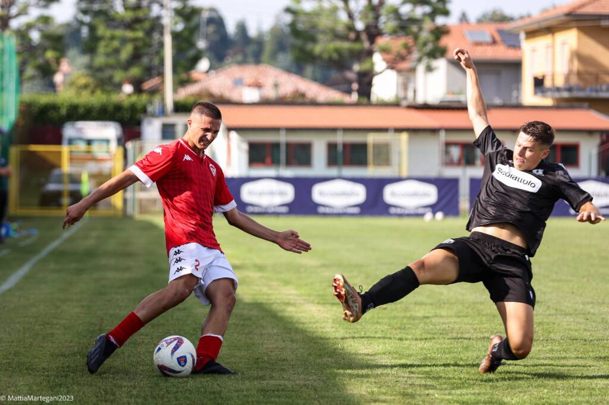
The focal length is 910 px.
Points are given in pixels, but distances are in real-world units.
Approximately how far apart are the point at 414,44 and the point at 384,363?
52.2m

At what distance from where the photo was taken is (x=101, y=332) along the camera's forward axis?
8484 mm

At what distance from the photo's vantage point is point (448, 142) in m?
41.3

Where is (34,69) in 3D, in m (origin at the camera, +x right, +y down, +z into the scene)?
(-17.84, -8.81, 59.97)

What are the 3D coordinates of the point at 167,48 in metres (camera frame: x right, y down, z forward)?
(-6.58, -7.38, 43.66)

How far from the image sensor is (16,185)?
31109mm

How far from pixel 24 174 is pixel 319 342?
27.2 m

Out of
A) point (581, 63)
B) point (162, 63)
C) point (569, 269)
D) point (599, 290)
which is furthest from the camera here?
point (162, 63)

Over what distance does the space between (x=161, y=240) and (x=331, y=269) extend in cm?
701

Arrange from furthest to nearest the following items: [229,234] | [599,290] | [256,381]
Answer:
[229,234] → [599,290] → [256,381]

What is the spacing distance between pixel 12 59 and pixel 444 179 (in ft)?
47.0

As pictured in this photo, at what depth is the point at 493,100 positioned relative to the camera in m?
60.5

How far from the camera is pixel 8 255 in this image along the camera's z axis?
17.2 meters

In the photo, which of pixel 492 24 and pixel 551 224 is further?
pixel 492 24

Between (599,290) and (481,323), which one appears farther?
(599,290)

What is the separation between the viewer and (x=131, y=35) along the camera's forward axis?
202 ft

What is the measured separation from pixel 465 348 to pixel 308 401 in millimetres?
2445

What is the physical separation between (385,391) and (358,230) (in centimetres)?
1829

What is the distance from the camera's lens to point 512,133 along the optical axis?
4162cm

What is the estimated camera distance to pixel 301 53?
5778 centimetres

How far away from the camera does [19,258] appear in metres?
16.7

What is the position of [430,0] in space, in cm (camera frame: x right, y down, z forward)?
(786, -1260, 5653)

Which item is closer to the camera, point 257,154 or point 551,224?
point 551,224
